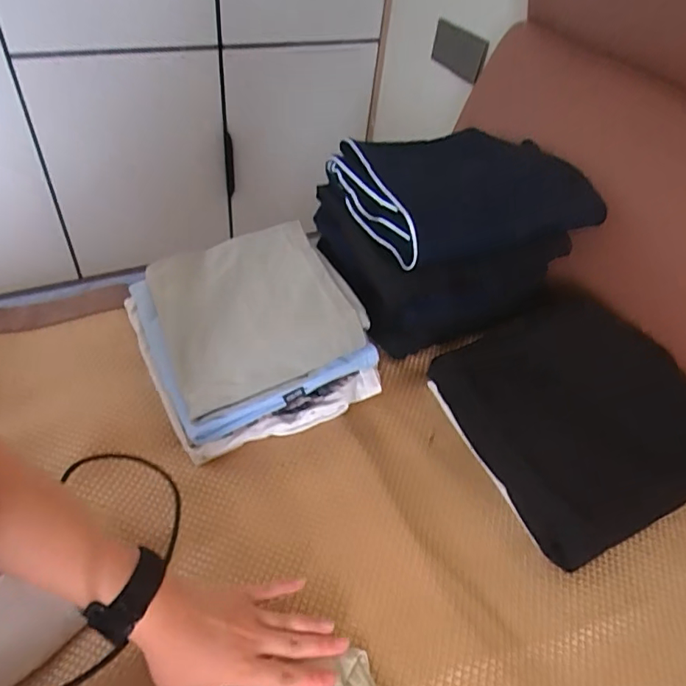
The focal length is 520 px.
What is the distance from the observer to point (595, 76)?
818mm

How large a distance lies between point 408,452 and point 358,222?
0.976 feet

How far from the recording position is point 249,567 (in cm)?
48.7

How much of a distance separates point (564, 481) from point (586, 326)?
0.18 metres

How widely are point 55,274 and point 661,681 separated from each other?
1.44 metres

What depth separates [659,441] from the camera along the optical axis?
0.54m

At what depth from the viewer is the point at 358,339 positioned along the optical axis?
563mm

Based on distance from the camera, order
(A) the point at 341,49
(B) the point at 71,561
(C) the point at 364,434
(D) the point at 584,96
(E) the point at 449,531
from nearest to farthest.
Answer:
1. (B) the point at 71,561
2. (E) the point at 449,531
3. (C) the point at 364,434
4. (D) the point at 584,96
5. (A) the point at 341,49

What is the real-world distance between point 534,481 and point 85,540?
0.43 metres

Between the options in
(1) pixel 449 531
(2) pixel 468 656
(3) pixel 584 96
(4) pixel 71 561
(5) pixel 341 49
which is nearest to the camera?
(4) pixel 71 561

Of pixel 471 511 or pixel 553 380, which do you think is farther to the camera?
pixel 553 380

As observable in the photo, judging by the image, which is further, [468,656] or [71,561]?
[468,656]

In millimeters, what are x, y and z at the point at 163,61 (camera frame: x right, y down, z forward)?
(-365, -570, 1046)

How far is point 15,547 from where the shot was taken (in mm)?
336

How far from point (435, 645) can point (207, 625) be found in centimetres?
19.4

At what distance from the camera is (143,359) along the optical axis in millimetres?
625

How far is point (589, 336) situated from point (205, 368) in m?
0.44

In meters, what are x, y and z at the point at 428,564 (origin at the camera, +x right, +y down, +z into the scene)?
(0.081, 0.209, 0.487)

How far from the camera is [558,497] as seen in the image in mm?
538

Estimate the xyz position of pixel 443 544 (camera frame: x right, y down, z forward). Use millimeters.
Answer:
(97, 195, 501)

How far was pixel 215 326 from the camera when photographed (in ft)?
2.06

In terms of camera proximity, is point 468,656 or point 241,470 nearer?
point 468,656

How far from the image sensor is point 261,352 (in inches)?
23.10
